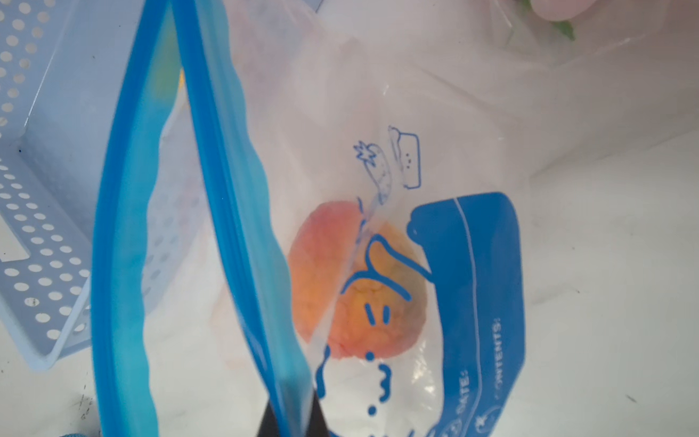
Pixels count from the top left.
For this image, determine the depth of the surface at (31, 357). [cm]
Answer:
about 19.0 cm
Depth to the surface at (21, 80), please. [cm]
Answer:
about 28.4 cm
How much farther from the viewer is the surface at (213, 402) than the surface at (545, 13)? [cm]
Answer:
about 9.2 cm
